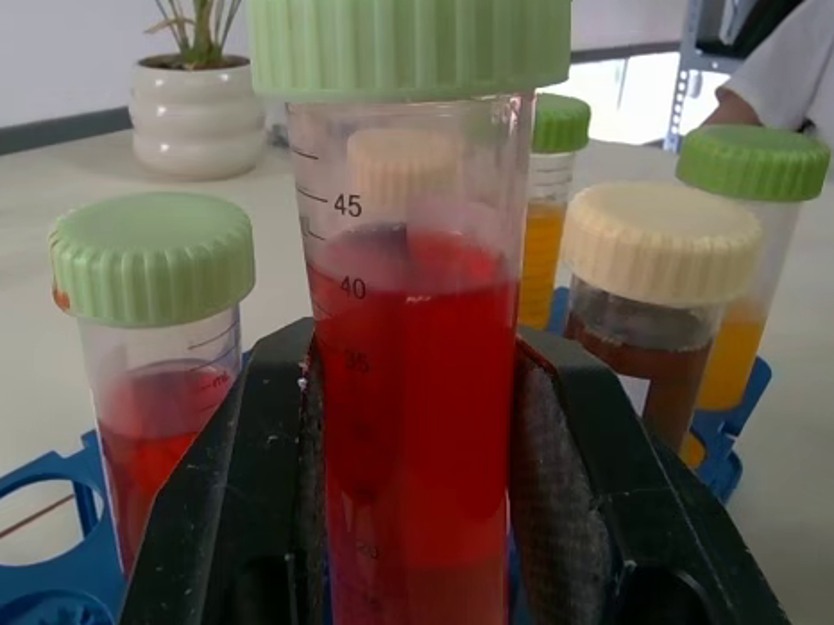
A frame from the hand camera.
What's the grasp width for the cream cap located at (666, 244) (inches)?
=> 1.3 inches
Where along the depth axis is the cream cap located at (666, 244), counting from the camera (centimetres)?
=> 12.4 centimetres
